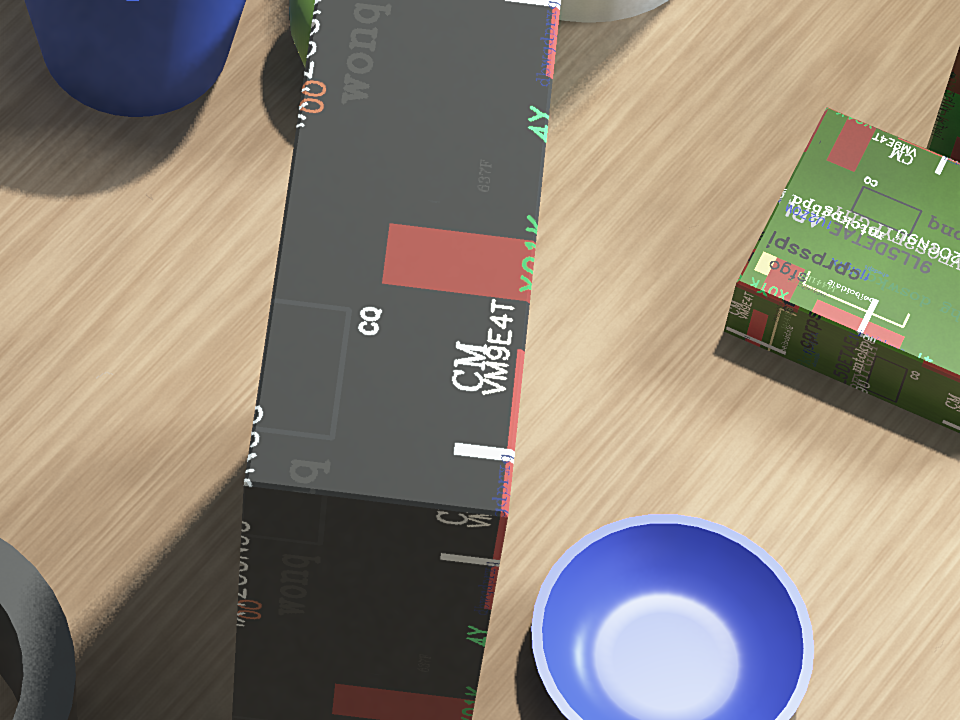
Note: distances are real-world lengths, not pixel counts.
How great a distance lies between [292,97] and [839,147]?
0.174 m

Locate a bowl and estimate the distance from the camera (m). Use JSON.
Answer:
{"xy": [671, 626], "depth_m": 1.048}

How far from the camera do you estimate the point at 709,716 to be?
1.033 m

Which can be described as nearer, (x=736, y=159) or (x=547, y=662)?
(x=547, y=662)

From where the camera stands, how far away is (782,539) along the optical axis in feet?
3.513

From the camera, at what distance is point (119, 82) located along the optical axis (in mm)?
1110

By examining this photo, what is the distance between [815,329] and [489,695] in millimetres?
152

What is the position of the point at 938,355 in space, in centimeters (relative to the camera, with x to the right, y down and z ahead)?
(13.7, -0.1, 107.4)

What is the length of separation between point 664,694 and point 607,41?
0.236m

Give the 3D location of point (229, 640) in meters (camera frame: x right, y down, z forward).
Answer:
(-0.072, 0.081, 1.038)

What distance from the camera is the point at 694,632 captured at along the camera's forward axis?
1.047m

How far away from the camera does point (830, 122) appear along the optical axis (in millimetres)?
1116

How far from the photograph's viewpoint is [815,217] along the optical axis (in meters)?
1.097

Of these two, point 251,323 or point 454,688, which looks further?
point 251,323

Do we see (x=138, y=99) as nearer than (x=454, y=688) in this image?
No

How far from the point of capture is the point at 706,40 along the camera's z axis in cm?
116.6

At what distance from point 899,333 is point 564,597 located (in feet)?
0.434

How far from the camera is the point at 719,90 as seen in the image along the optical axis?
3.792 feet
